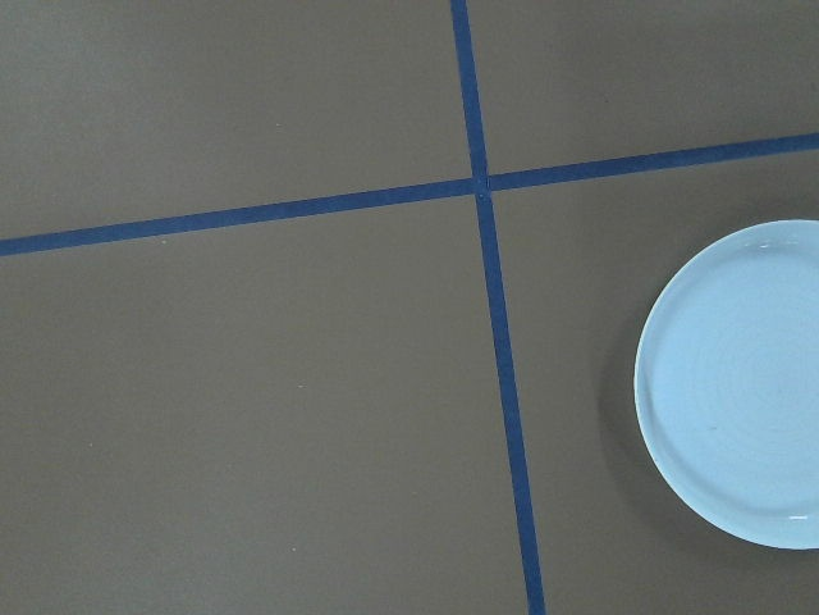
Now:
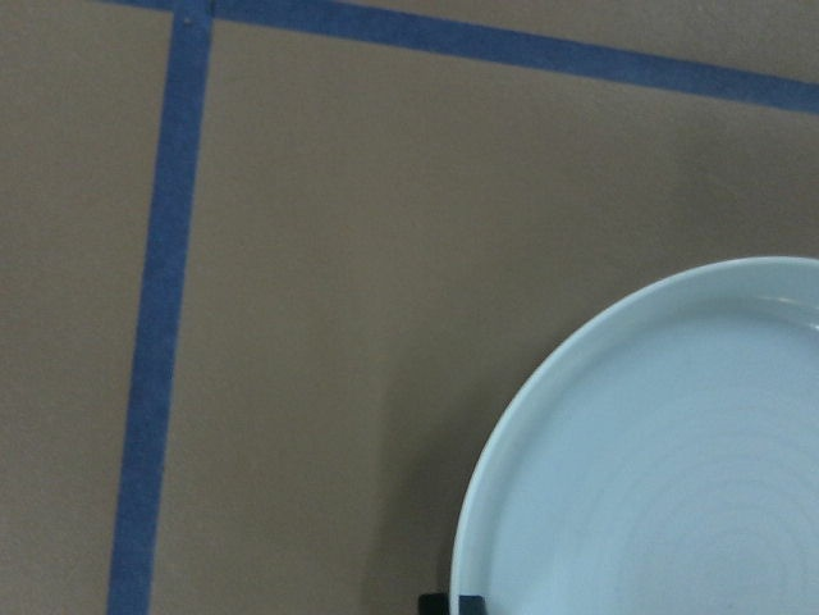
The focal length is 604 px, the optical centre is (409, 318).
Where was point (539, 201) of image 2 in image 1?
[654, 231]
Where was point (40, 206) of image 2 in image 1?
[442, 288]
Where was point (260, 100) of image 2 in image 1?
[518, 220]
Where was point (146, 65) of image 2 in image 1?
[469, 219]
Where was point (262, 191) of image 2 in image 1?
[528, 259]
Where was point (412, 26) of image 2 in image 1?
[576, 168]
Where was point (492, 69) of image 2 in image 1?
[617, 176]
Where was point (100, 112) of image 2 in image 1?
[456, 243]
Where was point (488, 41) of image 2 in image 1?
[612, 164]
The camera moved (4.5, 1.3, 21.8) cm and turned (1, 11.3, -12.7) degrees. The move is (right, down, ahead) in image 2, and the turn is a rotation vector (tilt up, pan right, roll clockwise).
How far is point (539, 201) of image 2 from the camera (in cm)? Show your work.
Same point in image 1: (654, 231)
Lens distortion: small
With the camera's turn undone = (654, 231) rotated by (-1, -11.3, 12.7) degrees = (535, 286)
Disparity in y = 286 - 201 = 85 px
Pixels from centre = 286 - 318 = -32 px
Depth = (focal length * move down - pixels from centre * move ahead) / disparity = (604 * 1.3 - (-32) * 21.8) / 85 = (785.2 - (-697.6)) / 85 = 1482.8 / 85 = 17.4 cm
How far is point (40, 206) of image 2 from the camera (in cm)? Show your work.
Same point in image 1: (442, 288)
Lens distortion: small
With the camera's turn undone = (442, 288) rotated by (-1, -11.3, 12.7) degrees = (328, 293)
Disparity in x = 328 - 40 = 288 px
Pixels from centre = 328 - 409 = -81 px
Depth = (focal length * move right - pixels from centre * move ahead) / disparity = (604 * 4.5 - (-81) * 21.8) / 288 = (2718 - (-1765.8)) / 288 = 4483.8 / 288 = 15.6 cm
